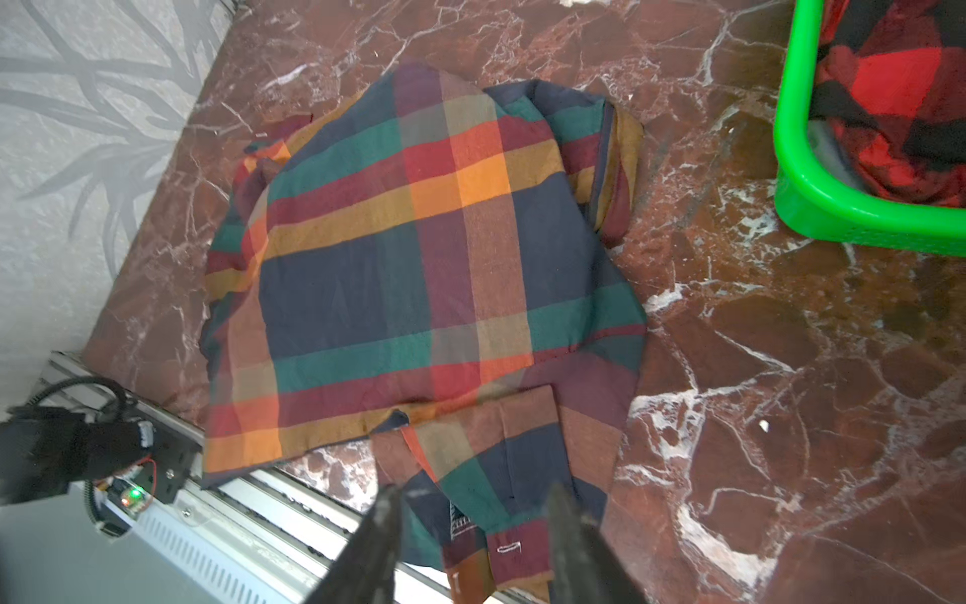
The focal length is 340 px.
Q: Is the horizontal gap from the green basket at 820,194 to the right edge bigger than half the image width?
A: no
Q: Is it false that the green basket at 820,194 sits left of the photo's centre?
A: yes
